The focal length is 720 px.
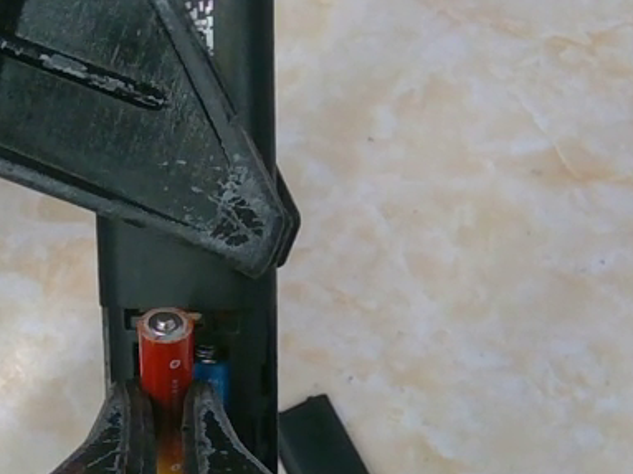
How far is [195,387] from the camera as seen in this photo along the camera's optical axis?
131mm

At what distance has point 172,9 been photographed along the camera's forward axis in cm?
13.1

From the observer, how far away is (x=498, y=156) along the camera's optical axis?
0.470m

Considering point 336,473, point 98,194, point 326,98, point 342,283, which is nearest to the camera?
point 98,194

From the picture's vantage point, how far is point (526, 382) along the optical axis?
1.349 feet

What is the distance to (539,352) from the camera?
41.9 centimetres

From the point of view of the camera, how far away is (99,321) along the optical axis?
0.410 m

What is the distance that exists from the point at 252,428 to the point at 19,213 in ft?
1.118

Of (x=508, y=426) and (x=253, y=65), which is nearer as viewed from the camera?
(x=253, y=65)

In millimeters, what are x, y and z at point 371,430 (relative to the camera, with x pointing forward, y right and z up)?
(395, 29, -106)

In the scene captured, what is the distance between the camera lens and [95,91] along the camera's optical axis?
13.4cm

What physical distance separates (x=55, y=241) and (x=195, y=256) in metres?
0.316

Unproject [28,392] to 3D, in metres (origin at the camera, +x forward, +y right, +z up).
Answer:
(0.390, -0.167, -0.090)

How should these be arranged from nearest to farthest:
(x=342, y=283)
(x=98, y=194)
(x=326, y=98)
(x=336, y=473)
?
(x=98, y=194), (x=336, y=473), (x=342, y=283), (x=326, y=98)

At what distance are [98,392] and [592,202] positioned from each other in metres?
0.312

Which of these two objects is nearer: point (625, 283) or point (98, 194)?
point (98, 194)

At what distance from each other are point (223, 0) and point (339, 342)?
0.293 metres

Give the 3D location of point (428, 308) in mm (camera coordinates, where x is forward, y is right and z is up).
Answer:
(426, 62, -42)

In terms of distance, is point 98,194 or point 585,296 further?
point 585,296

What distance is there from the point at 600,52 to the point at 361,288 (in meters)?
0.226

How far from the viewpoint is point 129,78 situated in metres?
0.133

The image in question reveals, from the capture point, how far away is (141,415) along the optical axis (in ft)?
0.377

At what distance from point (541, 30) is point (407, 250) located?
182mm
